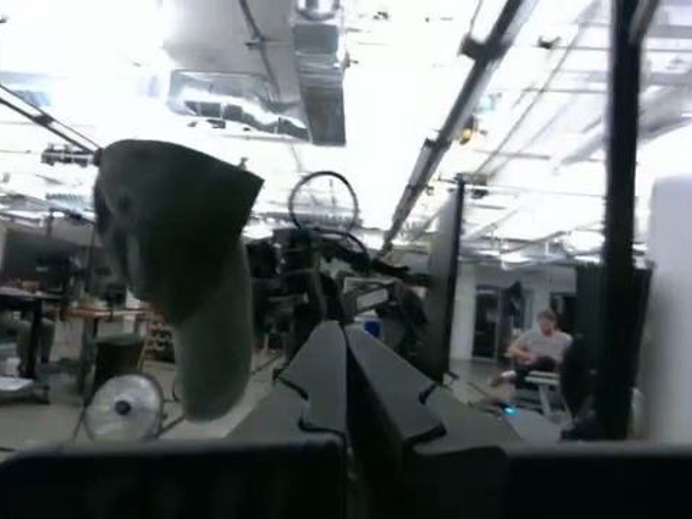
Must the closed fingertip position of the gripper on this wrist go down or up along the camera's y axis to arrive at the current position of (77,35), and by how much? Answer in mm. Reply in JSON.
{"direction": "up", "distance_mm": 1485}

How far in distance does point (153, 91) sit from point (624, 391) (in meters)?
3.50

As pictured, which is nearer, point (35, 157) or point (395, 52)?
point (395, 52)

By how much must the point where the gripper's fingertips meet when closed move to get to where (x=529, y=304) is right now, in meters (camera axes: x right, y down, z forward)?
(1.496, 0.354, 3.856)

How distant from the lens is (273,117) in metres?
3.47

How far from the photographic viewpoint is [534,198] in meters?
4.03

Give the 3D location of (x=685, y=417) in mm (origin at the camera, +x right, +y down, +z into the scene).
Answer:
(2587, 1211, 3772)

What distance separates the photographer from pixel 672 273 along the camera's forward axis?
3829mm

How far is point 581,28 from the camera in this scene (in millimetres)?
2845

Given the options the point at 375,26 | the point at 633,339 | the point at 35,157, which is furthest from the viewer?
the point at 35,157

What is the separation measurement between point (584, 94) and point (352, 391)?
12.199 ft

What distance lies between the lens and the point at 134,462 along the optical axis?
0.112 feet

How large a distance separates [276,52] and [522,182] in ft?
7.41

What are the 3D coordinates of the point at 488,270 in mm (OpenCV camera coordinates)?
(1180, 92, 4040)

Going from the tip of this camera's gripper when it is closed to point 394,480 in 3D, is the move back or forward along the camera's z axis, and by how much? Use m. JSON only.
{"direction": "back", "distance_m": 0.042}

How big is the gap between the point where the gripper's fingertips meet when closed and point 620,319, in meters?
0.72

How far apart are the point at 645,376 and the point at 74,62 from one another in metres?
5.05

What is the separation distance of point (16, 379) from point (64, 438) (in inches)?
40.91

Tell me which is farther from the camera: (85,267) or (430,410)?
(85,267)

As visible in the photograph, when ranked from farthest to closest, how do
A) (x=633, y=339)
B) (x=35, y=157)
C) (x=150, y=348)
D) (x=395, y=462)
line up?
(x=35, y=157) → (x=150, y=348) → (x=633, y=339) → (x=395, y=462)

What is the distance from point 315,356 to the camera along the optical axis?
0.281ft

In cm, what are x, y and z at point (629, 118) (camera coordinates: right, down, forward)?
(40.1, -20.0, 69.9)

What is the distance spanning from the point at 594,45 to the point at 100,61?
3.20 m

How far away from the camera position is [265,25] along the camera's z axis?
279.9 centimetres

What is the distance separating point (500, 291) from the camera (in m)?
4.00

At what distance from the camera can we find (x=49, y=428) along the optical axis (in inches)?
102.39
